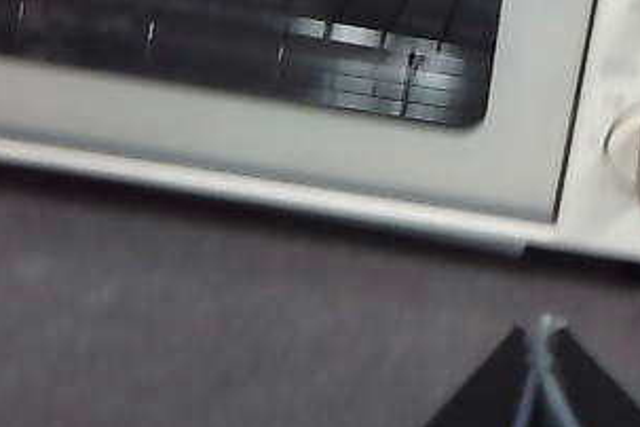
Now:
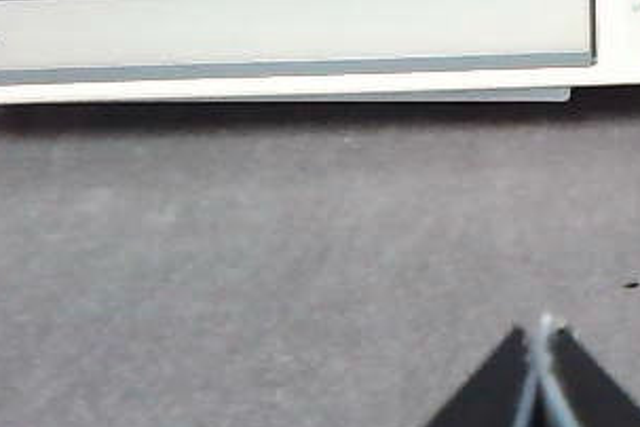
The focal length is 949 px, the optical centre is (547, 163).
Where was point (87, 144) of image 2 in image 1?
[33, 206]
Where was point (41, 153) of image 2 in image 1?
out of view
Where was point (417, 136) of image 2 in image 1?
[366, 259]
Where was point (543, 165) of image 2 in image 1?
[485, 313]
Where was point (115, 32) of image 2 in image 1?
[91, 107]
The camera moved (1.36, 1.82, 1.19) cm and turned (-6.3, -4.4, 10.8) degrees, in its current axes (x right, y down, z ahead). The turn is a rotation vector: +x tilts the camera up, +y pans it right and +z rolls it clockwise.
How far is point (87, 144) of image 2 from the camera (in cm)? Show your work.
Match in image 1: (33, 206)
Lens distortion: small
Corrected for the turn = (33, 206) rotated by (6.3, 4.4, -10.8) degrees = (132, 188)
Disparity in x = 132 - 87 = 45 px
Pixels from centre = 132 - 547 = -415 px
Depth = (focal length * move right - pixels from centre * move ahead) / disparity = (949 * 1.36 - (-415) * 1.19) / 45 = (1290.64 - (-493.85)) / 45 = 1784.49 / 45 = 39.7 cm
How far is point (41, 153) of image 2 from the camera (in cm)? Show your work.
Match in image 1: out of view, so can't triangulate
Estimated depth ≈ 39.7 cm
